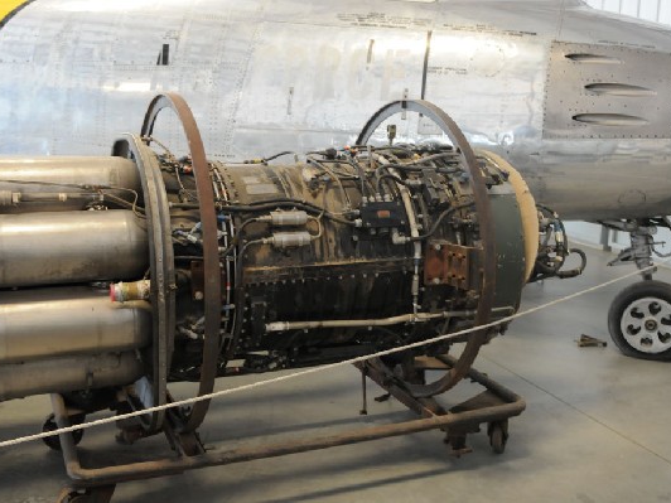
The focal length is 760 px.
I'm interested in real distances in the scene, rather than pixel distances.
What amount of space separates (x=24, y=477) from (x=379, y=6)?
443cm

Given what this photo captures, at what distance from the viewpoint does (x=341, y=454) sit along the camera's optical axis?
420cm

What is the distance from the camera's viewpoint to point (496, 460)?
420 cm

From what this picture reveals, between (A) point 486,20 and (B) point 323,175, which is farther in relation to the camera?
(A) point 486,20

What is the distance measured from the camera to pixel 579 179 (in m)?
5.87

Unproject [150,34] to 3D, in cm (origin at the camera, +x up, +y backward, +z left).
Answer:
(176, -616, 150)

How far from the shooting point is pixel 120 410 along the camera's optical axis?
3.86 meters

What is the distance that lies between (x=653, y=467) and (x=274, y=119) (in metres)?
3.64

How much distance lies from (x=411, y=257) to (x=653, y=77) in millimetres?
3281

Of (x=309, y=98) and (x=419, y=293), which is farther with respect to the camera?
(x=309, y=98)

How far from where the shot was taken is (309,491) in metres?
3.81

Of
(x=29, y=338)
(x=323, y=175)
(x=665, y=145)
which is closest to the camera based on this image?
(x=29, y=338)

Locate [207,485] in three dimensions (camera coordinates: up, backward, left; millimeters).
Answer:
(-1179, -3811, 643)

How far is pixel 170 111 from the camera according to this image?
6.09 meters

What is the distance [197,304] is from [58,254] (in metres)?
0.64

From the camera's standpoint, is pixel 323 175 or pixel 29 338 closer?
pixel 29 338

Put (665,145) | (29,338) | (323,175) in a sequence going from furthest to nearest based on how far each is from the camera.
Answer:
(665,145) → (323,175) → (29,338)

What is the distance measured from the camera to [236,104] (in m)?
6.02

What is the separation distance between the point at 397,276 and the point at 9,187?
1827 millimetres

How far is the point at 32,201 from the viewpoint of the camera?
3317mm

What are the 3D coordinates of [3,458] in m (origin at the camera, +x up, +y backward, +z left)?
(-1.10, -4.02, 1.77)

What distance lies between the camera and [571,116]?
582cm

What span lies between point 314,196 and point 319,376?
6.72ft
